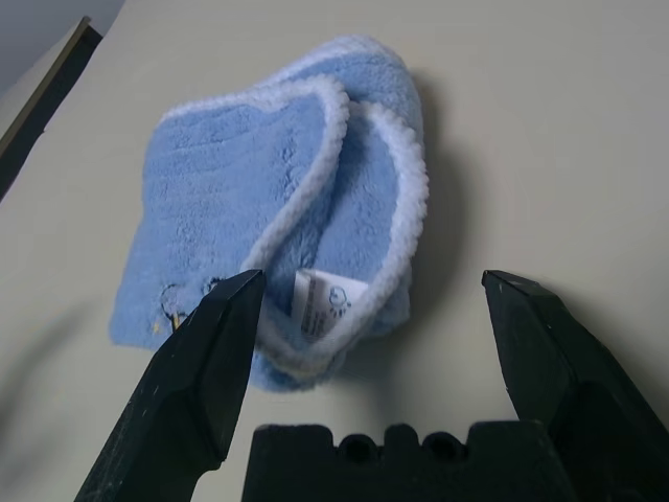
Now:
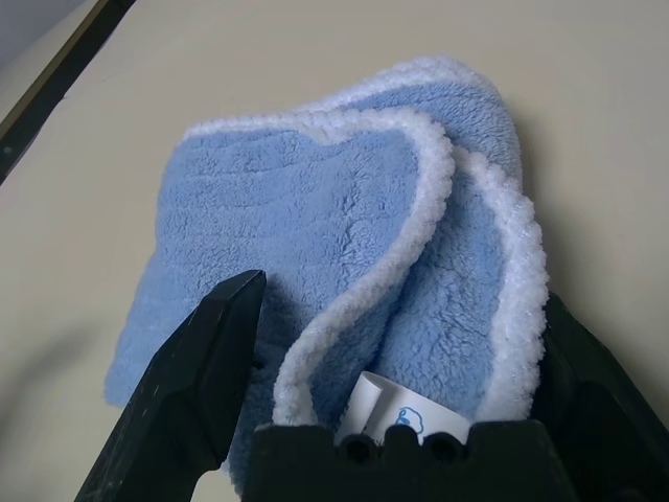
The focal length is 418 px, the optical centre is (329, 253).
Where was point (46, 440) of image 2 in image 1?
[54, 403]
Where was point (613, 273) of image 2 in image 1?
[490, 180]
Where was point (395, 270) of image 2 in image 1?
[325, 186]
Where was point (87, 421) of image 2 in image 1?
[90, 379]
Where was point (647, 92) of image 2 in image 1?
[515, 51]
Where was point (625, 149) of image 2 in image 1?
[500, 93]
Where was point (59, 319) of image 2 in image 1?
[56, 304]
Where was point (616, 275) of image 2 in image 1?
[492, 181]
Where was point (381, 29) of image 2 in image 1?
[324, 25]
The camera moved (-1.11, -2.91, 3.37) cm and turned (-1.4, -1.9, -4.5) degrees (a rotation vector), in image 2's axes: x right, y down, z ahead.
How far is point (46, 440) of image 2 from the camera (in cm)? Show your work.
Match in image 1: (54, 403)
Lens distortion: small
With the camera's turn undone = (54, 403) rotated by (1.4, 1.9, 4.5) degrees = (65, 368)
Parallax in y = 368 - 440 = -72 px
Pixels from centre = 368 - 253 = 115 px
Depth = (focal length * move down - pixels from centre * move ahead) / parallax = (418 * (-2.91) - 115 * 3.37) / (-72) = (-1216.38 - 387.55) / (-72) = -1603.93 / (-72) = 22.3 cm
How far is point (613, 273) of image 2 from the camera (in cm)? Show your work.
Match in image 1: (490, 180)
Lens distortion: small
With the camera's turn undone = (490, 180) rotated by (1.4, 1.9, 4.5) degrees = (513, 182)
Parallax in x = 513 - 613 = -100 px
Pixels from centre = 513 - 329 = 184 px
Depth = (focal length * move right - pixels from centre * move ahead) / parallax = (418 * (-1.11) - 184 * 3.37) / (-100) = (-463.98 - 620.08) / (-100) = -1084.06 / (-100) = 10.8 cm
